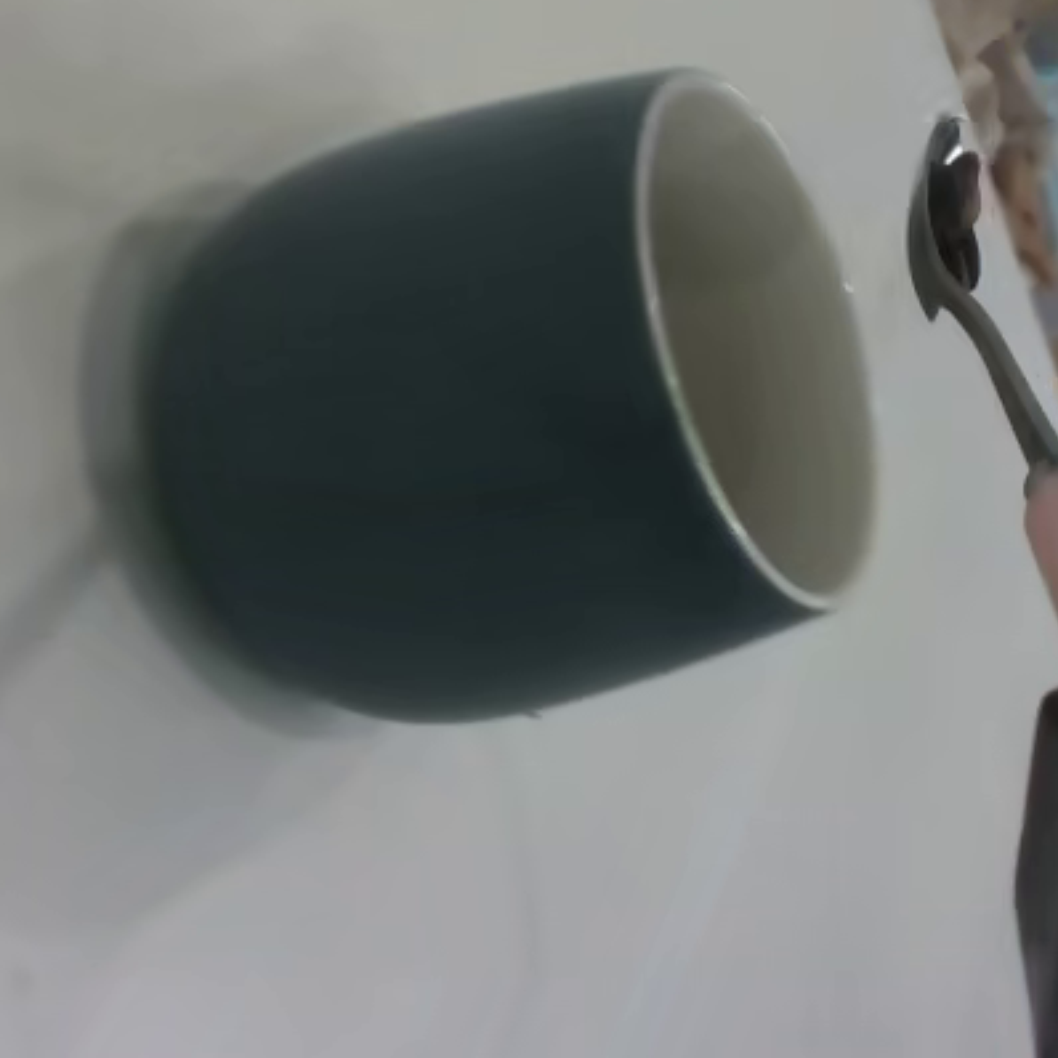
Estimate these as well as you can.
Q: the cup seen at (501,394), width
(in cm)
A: 11.1 cm
